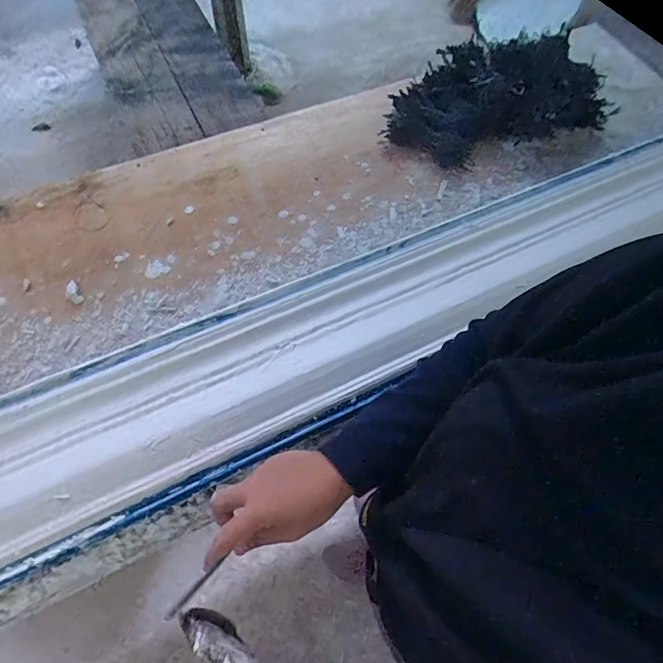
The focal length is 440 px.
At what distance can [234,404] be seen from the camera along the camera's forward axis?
52.9 cm

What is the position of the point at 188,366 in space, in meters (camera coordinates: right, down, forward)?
(-0.178, 0.043, 0.545)

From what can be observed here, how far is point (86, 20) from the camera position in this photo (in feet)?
4.487

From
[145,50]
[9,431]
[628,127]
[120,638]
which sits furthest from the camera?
[145,50]

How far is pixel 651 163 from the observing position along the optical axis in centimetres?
74.8

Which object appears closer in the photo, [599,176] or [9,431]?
[9,431]

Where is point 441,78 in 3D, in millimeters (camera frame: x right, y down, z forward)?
(209, -480, 831)

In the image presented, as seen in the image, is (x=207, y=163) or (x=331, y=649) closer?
(x=207, y=163)

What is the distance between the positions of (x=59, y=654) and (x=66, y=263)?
3.383 feet

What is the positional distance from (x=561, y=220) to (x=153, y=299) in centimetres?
63.6

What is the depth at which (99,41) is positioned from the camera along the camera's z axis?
1340mm

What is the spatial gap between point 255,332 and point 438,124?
0.555 m

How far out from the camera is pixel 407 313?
594 millimetres

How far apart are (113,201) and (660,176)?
916 mm

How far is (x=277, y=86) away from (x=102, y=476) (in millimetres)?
2011

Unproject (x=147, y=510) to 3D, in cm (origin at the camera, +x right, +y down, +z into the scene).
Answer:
(-20.3, 19.7, 48.2)

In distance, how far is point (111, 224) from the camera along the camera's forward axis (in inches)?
28.33

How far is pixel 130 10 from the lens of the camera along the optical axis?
1.410m

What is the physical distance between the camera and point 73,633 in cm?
110.6

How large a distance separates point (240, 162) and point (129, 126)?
607 mm

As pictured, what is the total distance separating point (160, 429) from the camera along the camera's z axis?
19.90 inches

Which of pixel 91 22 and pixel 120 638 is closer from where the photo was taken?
pixel 120 638

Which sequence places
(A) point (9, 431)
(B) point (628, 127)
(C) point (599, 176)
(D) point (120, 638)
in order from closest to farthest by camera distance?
(A) point (9, 431) < (C) point (599, 176) < (B) point (628, 127) < (D) point (120, 638)
